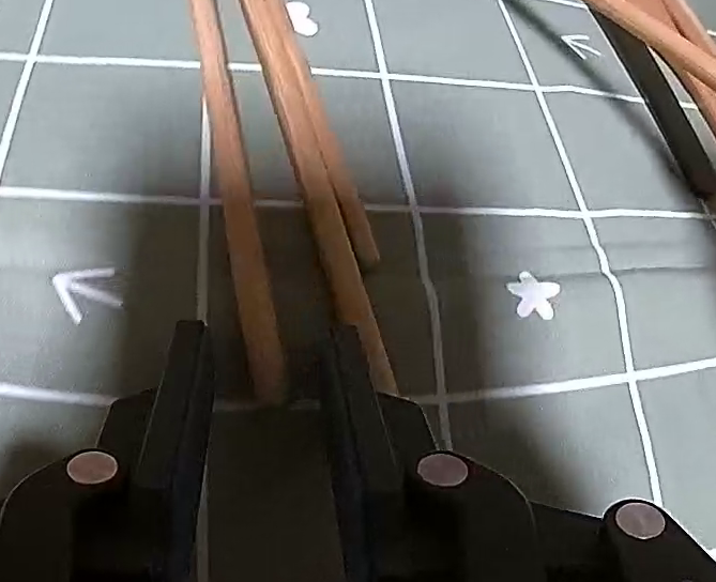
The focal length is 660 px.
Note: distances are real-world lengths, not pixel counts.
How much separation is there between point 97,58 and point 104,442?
0.372 feet

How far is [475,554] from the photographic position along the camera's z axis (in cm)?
7.2

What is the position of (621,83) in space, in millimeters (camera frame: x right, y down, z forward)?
(91, -66, 203)

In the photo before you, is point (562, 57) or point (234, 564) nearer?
point (234, 564)

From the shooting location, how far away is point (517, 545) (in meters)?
0.073

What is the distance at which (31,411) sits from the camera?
0.379 feet

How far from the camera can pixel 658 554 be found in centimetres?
7.1

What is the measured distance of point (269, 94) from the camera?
0.544 feet

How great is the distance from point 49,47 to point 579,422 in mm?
165

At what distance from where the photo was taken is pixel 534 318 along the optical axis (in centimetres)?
15.1

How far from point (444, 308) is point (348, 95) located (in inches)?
2.59

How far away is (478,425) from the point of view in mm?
137

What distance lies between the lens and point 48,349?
0.400 ft

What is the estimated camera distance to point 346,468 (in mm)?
92

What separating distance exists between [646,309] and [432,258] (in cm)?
6.0

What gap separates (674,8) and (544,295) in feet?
0.511

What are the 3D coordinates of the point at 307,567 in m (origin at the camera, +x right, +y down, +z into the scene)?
(-0.008, 0.053, 0.117)

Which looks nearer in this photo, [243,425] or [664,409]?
[243,425]

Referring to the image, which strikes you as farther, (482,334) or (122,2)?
(122,2)

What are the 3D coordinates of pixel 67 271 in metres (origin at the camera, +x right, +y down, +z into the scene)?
(-0.061, -0.003, 0.130)

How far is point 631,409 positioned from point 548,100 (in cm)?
9.6

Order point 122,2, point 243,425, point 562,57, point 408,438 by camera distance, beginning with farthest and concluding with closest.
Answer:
point 562,57, point 122,2, point 243,425, point 408,438

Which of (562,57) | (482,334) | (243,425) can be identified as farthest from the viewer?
(562,57)
